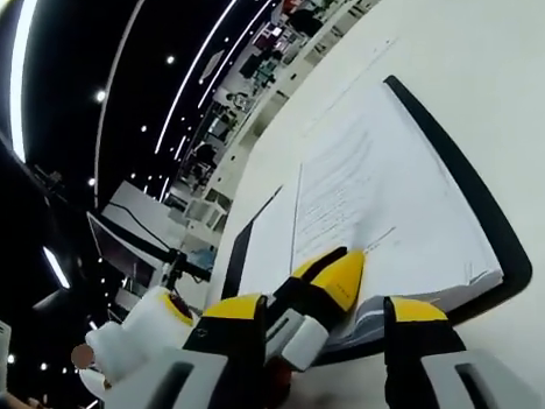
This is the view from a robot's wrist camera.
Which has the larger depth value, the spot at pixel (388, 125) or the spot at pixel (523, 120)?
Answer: The spot at pixel (388, 125).
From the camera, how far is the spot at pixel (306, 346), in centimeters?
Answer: 12.4 cm.
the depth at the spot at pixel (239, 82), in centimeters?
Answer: 565.4 cm.
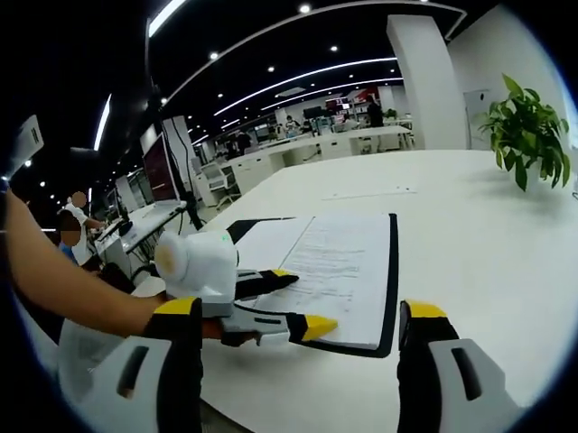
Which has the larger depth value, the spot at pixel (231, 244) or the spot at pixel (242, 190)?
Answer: The spot at pixel (242, 190).
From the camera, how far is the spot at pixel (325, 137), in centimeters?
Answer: 259.5 cm.
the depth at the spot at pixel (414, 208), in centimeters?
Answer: 38.8 cm.
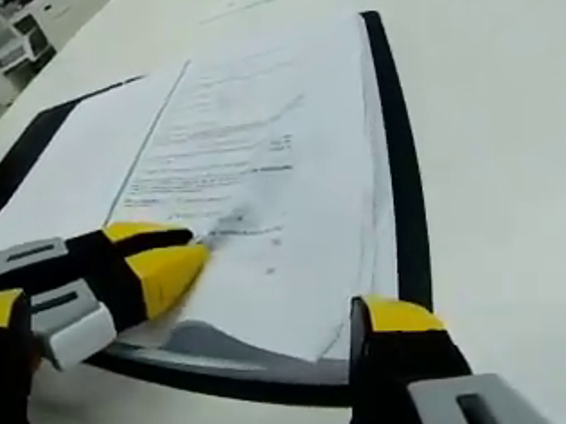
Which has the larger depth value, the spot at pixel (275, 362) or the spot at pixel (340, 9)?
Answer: The spot at pixel (340, 9).
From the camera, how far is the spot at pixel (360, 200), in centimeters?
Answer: 18.9 cm.
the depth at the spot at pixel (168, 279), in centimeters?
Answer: 17.1 cm.
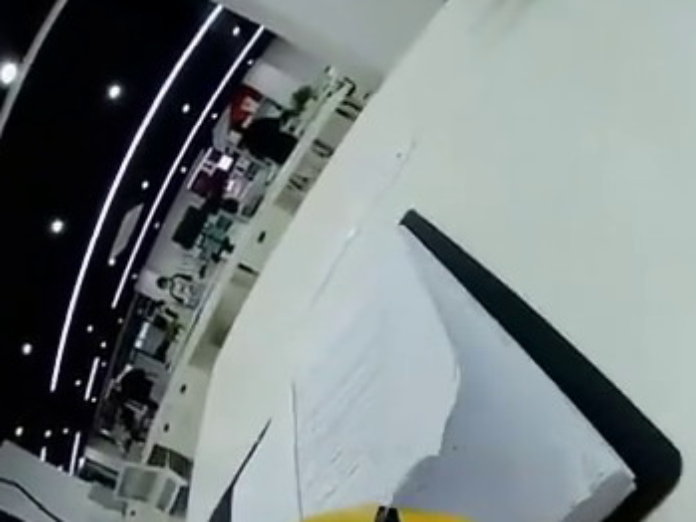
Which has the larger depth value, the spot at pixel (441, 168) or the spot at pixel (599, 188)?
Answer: The spot at pixel (441, 168).
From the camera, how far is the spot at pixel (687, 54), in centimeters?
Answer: 15.4 cm.
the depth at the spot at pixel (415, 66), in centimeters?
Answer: 78.0 cm.
